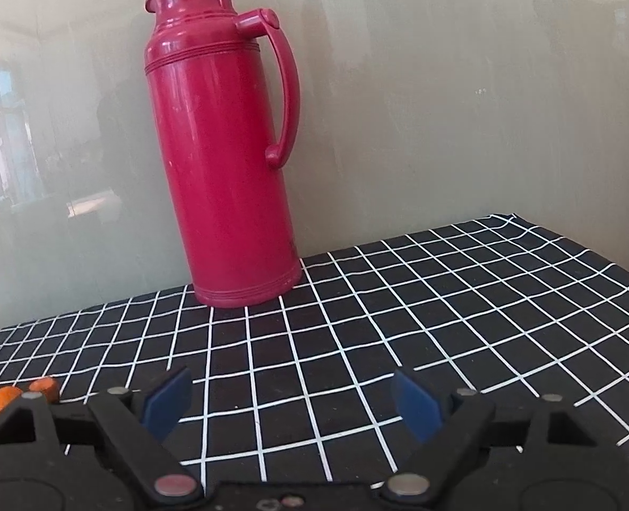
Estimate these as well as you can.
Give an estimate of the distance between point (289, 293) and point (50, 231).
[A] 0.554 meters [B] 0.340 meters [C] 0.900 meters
B
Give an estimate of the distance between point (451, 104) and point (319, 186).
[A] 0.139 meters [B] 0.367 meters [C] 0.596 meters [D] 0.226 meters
D
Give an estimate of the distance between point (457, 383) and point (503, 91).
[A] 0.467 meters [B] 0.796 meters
A
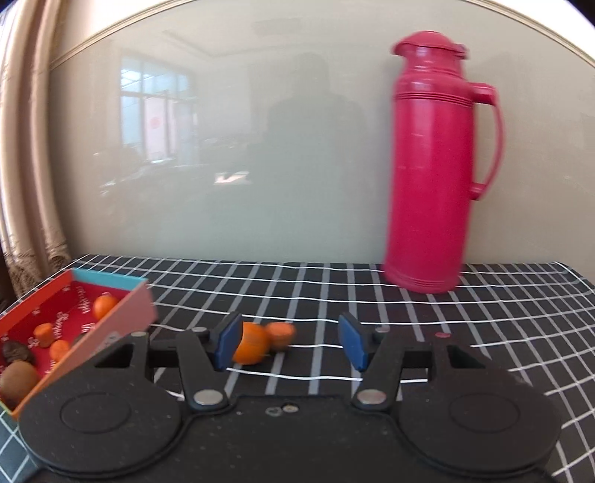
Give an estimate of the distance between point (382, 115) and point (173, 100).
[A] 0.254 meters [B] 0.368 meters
B
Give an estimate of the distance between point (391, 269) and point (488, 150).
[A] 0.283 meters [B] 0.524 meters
A
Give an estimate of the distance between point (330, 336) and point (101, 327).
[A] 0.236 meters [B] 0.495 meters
A
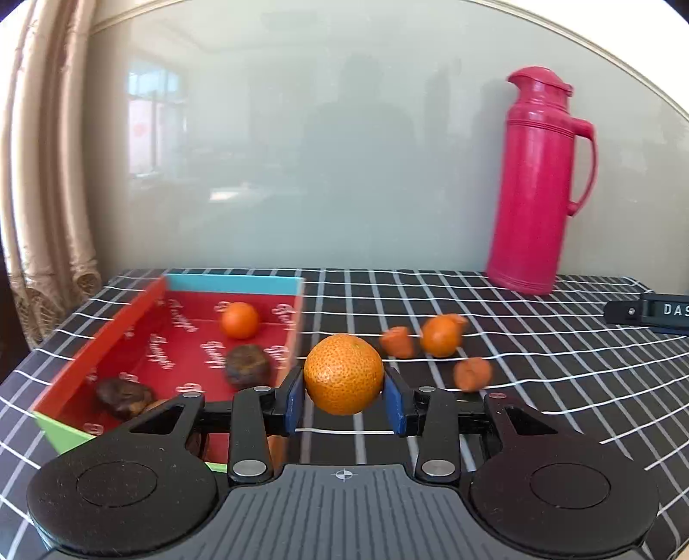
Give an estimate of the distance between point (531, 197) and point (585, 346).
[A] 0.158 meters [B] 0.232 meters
B
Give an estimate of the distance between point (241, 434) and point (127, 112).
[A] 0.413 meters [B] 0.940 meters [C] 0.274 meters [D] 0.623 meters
D
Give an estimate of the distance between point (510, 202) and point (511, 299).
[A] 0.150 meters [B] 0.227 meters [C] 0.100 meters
A
